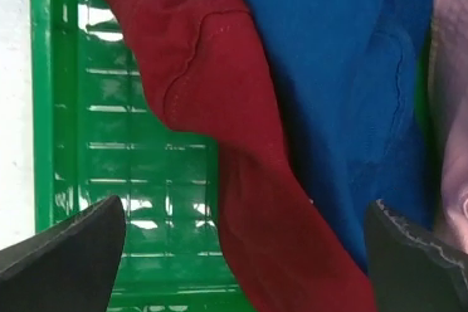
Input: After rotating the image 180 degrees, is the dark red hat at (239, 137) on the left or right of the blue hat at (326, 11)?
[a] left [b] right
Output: [b]
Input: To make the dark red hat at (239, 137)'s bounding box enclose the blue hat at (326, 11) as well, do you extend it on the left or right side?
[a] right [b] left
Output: [a]
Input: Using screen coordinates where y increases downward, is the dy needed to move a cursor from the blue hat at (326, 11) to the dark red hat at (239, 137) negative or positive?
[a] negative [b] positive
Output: [b]
